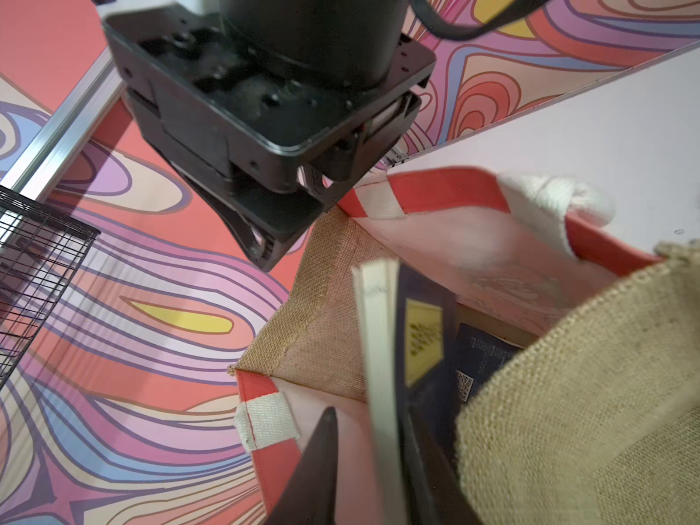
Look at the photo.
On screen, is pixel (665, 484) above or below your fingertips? below
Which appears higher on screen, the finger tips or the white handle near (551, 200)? the white handle near (551, 200)
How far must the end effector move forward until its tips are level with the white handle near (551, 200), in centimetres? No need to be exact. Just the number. 4
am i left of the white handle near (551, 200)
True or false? true
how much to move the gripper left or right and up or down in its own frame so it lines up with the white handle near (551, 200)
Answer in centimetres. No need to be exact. right by 7; up by 6
